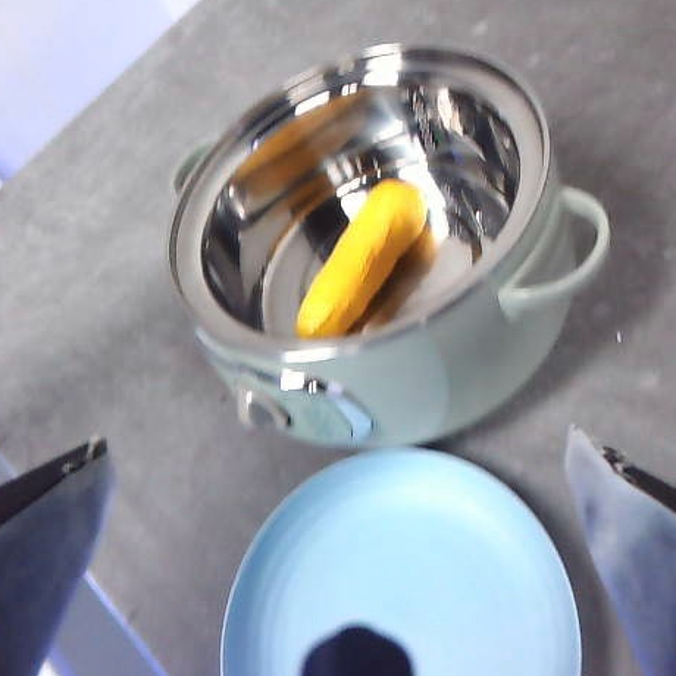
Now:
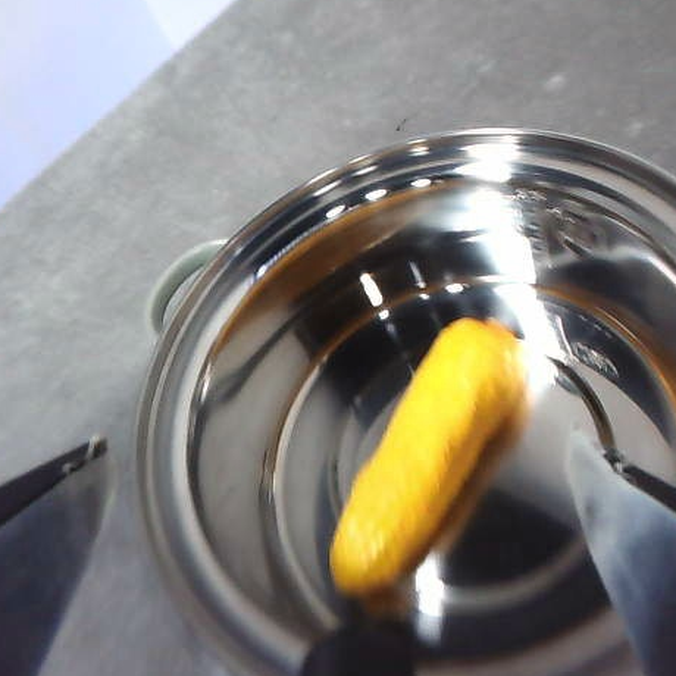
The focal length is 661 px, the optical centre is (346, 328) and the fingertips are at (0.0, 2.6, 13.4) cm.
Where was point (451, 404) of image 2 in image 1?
[372, 230]
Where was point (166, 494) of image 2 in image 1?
[189, 275]
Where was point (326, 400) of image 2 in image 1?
[300, 249]
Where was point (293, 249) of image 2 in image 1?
[275, 132]
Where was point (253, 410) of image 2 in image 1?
[248, 248]
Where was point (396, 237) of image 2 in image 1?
[344, 132]
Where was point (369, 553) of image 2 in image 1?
[318, 317]
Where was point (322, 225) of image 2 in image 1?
[293, 116]
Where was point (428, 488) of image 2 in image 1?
[356, 280]
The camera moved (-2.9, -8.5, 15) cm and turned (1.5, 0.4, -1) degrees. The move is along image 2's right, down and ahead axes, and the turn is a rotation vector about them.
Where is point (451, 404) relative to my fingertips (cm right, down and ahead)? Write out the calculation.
In image 1: (372, 230)
Lens distortion: small
With the camera's turn undone = (372, 230) rotated by (-1.5, -0.4, 1) degrees = (369, 248)
Parallax in y = 248 - 404 = -156 px
Pixels from centre = 248 - 328 = -80 px
Depth = (focal length * move down - pixels from centre * move ahead) / parallax = (661 * (-8.5) - (-80) * 15) / (-156) = (-5618.5 - (-1200)) / (-156) = -4418.5 / (-156) = 28.3 cm
Right of the camera = (x - centre x) * depth / focal length = (451 - 346) * 28.3 / 661 = 4.5 cm
Down from the camera = (y - centre y) * depth / focal length = (404 - 328) * 28.3 / 661 = 3.3 cm
From the fingertips = (right, down, depth) - fingertips = (4.5, 3.3, 28.3) - (0.0, 2.6, 13.4) = (4.5, 0.7, 14.9) cm
If I closed now, would that point be between the fingertips? no
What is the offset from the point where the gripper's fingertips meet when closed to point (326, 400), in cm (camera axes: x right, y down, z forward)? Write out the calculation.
In image 1: (300, 249)
Lens distortion: small
With the camera's turn undone = (300, 249) rotated by (-1.5, -0.4, 1) degrees = (297, 266)
Parallax in y = 266 - 400 = -134 px
Pixels from centre = 266 - 328 = -62 px
Depth = (focal length * move down - pixels from centre * move ahead) / parallax = (661 * (-8.5) - (-62) * 15) / (-134) = (-5618.5 - (-930)) / (-134) = -4688.5 / (-134) = 35.0 cm
Right of the camera = (x - centre x) * depth / focal length = (326 - 346) * 35.0 / 661 = -1.1 cm
Down from the camera = (y - centre y) * depth / focal length = (400 - 328) * 35.0 / 661 = 3.8 cm
From the fingertips = (right, down, depth) - fingertips = (-1.1, 3.8, 35.0) - (0.0, 2.6, 13.4) = (-1.1, 1.2, 21.6) cm
If I closed now, would that point be between the fingertips? no
